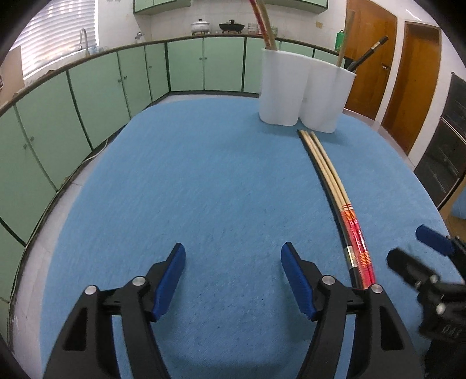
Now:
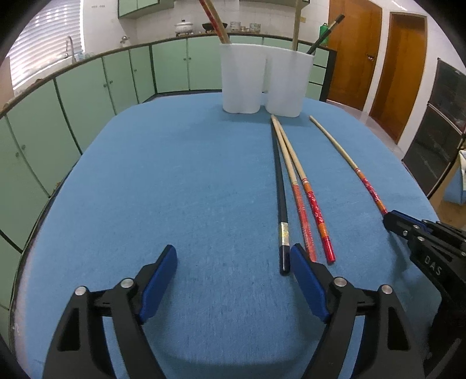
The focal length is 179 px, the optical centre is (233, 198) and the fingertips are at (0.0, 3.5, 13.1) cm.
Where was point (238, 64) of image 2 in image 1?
[281, 74]
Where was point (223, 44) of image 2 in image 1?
[266, 50]
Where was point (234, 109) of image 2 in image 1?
[272, 120]
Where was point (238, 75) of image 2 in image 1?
[280, 85]
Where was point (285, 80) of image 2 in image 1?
[326, 95]
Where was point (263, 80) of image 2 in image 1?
[304, 93]
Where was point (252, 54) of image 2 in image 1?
[296, 64]
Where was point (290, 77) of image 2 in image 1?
[331, 93]
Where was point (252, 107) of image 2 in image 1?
[290, 120]
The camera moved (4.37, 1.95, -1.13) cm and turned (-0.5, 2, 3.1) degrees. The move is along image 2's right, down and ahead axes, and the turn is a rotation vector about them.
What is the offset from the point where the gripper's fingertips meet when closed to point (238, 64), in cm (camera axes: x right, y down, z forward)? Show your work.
Same point in image 1: (281, 74)
Lens distortion: too large to triangulate
Estimated depth ~ 20.9 cm
Right of the camera ~ 0.8 cm
Down from the camera ~ -19.6 cm
From the fingertips = (right, down, depth) - fingertips = (0.8, -19.6, 20.9) - (0.0, 3.5, 13.1) = (0.8, -23.1, 7.8) cm
Between the fingers? no
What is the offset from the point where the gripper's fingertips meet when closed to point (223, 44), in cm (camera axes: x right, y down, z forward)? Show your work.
Same point in image 1: (266, 50)
Lens distortion: too large to triangulate
Estimated depth ~ 18.6 cm
Right of the camera ~ -1.4 cm
Down from the camera ~ -22.1 cm
From the fingertips = (right, down, depth) - fingertips = (-1.4, -22.1, 18.6) - (0.0, 3.5, 13.1) = (-1.4, -25.6, 5.5) cm
Between the fingers? no
